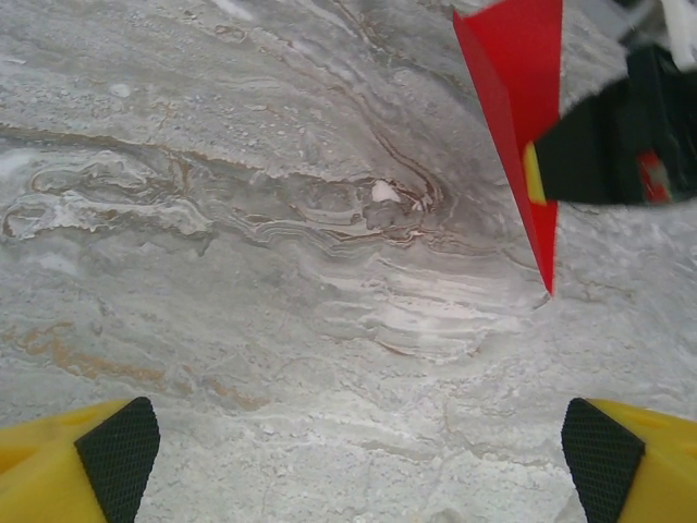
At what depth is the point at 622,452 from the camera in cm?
7.3

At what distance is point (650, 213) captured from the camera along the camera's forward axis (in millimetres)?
430

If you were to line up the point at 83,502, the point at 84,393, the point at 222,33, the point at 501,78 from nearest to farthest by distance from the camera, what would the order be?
the point at 83,502 → the point at 84,393 → the point at 501,78 → the point at 222,33

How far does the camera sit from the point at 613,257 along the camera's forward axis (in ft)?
1.252

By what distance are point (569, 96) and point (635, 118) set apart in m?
0.311

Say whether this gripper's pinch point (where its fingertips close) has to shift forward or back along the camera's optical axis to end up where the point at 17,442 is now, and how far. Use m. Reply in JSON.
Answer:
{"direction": "back", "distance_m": 0.023}

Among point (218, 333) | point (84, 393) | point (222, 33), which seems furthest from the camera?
point (222, 33)

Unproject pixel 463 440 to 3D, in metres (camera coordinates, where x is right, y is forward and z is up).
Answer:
(0.067, 0.261, -0.110)

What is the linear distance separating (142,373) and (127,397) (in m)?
0.012

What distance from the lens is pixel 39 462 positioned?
6.3 cm

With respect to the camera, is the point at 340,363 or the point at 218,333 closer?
the point at 218,333

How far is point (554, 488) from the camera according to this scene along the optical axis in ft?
0.896

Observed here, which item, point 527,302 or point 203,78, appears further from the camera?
point 527,302

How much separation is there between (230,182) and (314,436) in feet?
0.516

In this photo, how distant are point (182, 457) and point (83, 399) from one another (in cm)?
5.3

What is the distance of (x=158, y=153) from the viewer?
0.832 feet

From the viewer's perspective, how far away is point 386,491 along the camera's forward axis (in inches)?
9.17

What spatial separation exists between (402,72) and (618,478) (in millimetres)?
352

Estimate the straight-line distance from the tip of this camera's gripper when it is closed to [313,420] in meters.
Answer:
0.150

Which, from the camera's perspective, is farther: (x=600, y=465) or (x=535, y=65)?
(x=535, y=65)

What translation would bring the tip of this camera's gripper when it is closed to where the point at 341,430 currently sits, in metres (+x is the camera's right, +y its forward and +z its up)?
(-0.008, 0.143, -0.058)

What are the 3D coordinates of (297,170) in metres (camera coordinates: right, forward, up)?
(-0.038, 0.287, 0.061)

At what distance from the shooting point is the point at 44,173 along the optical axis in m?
0.225

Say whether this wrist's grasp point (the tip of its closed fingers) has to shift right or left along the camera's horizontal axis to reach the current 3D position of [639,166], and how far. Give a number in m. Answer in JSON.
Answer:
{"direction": "right", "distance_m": 0.124}

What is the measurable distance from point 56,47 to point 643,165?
32.4 centimetres

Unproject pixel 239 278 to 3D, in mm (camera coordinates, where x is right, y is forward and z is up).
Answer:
(-66, 245, -9)

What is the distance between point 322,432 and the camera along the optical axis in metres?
0.232
